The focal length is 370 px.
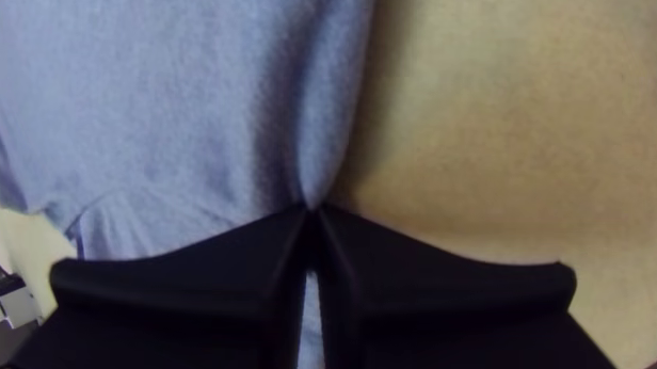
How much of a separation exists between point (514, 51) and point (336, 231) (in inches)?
2.45

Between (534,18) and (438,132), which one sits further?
(438,132)

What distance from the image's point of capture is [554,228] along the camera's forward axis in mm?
89

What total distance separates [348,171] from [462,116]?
0.037 m

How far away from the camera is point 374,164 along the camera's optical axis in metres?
0.106

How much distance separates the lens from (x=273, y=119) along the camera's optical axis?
107 mm

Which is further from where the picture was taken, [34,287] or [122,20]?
[34,287]

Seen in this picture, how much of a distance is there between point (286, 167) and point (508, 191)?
0.065m

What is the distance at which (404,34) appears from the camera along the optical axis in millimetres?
91

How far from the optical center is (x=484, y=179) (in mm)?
94

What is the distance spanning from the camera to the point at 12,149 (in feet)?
0.843

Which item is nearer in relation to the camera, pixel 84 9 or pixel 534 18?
pixel 534 18

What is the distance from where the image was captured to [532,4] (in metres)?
0.074

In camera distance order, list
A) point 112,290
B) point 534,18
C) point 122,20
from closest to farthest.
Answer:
point 112,290 < point 534,18 < point 122,20

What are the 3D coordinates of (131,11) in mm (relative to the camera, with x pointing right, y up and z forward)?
(-86, 72, 129)

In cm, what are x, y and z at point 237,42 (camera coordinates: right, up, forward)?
(-2.9, 4.4, 10.6)

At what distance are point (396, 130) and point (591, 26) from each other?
62mm

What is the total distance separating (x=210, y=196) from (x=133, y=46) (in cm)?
7.4

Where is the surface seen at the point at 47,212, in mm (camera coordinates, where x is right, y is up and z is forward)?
(-221, -34, 229)

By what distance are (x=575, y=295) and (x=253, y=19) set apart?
0.132 meters

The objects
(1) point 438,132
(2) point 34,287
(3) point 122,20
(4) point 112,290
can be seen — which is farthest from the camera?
(2) point 34,287

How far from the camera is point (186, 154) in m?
0.135

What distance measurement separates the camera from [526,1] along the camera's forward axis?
74 mm
